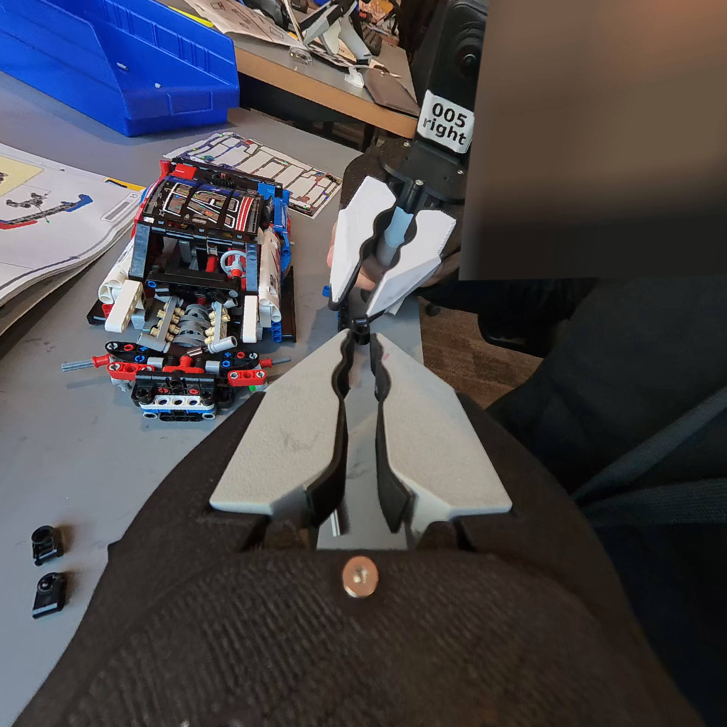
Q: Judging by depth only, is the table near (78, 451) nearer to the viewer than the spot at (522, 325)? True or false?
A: true
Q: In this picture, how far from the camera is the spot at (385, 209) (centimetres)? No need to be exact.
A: 19 cm
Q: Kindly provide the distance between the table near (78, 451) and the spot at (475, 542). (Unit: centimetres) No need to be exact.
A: 21 cm
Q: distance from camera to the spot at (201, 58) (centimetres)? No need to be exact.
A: 47 cm
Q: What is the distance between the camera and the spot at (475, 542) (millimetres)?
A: 58 mm
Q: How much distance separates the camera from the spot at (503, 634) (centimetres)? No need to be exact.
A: 4 cm
